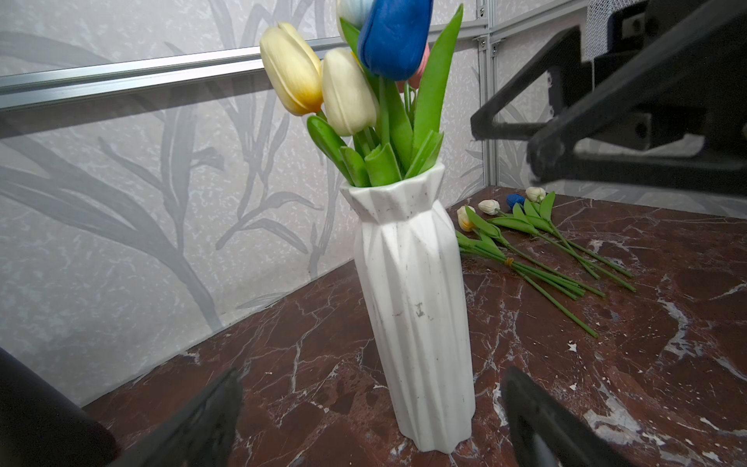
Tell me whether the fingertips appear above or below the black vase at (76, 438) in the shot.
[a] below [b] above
[b] above
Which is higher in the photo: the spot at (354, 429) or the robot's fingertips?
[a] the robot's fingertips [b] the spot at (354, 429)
[a] the robot's fingertips
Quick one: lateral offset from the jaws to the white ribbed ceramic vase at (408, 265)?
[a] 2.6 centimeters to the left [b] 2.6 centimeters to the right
[b] 2.6 centimeters to the right
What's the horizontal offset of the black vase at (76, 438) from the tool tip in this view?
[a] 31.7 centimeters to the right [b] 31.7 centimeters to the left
[b] 31.7 centimeters to the left
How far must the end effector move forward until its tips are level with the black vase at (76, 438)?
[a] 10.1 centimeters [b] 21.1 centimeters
[a] 10.1 centimeters
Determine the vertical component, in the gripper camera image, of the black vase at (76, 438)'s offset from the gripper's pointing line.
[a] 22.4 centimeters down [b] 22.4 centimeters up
[a] 22.4 centimeters down
